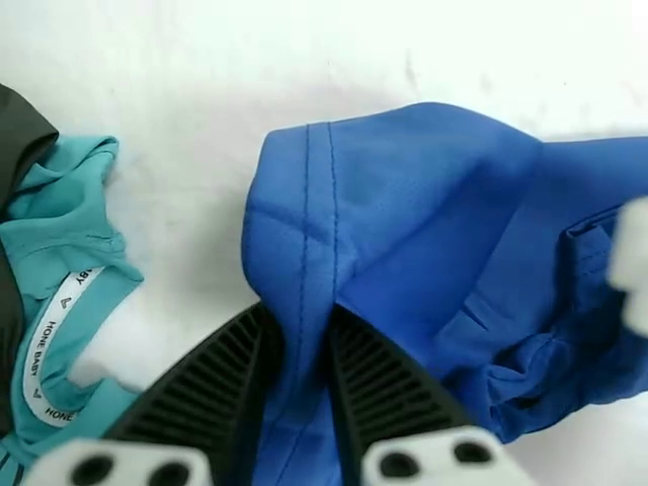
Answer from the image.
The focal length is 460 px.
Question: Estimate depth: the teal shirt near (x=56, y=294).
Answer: ~20.5 cm.

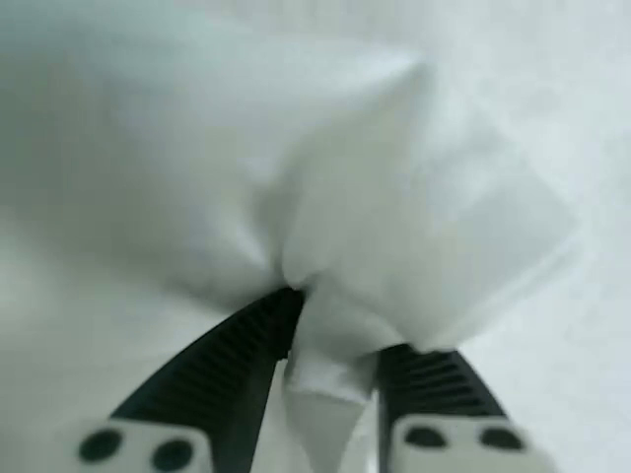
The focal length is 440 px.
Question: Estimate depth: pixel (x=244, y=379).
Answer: ~9.2 cm.

